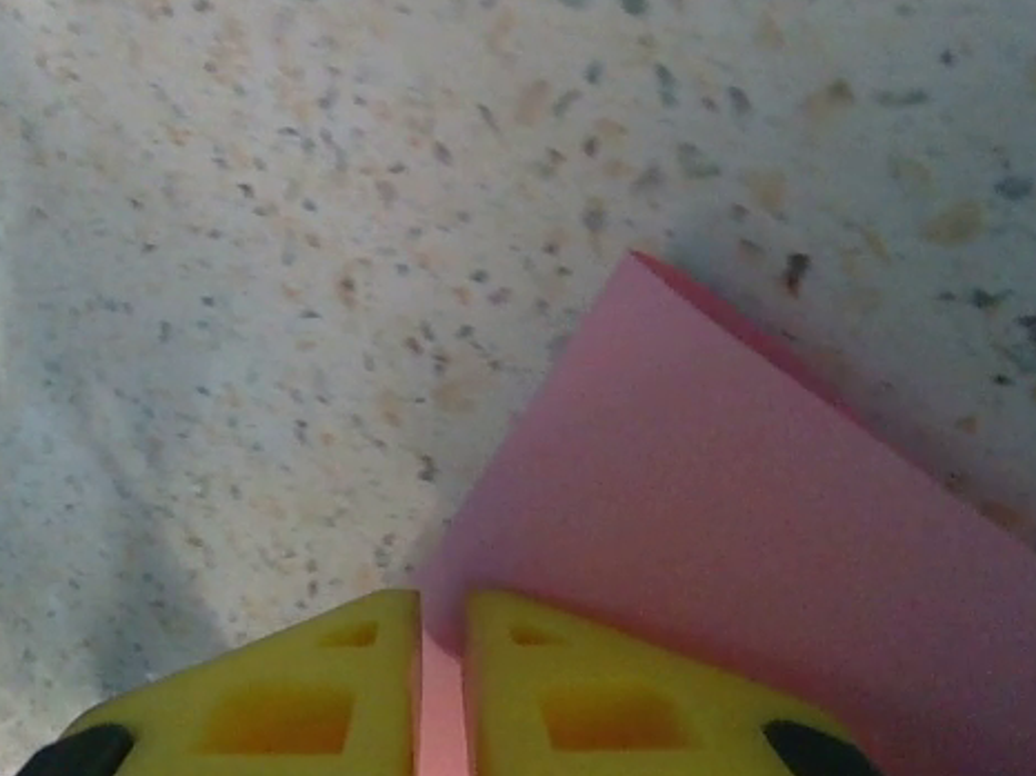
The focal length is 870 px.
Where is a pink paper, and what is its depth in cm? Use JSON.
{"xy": [679, 494], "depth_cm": 7.8}
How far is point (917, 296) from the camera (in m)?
0.07
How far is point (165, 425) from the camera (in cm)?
15.2
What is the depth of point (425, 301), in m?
0.10
